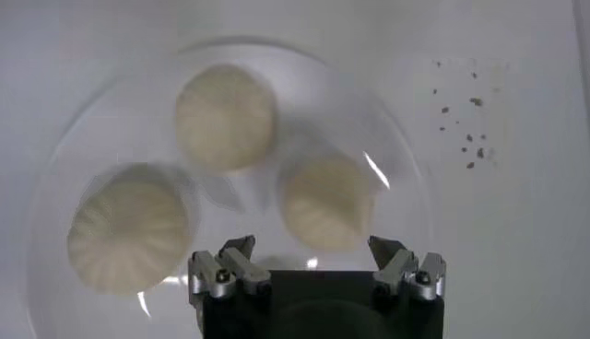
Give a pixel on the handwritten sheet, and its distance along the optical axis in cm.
I can't see the handwritten sheet here.
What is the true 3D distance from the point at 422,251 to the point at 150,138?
Approx. 26.7 cm
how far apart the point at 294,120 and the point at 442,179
Approx. 16.3 cm
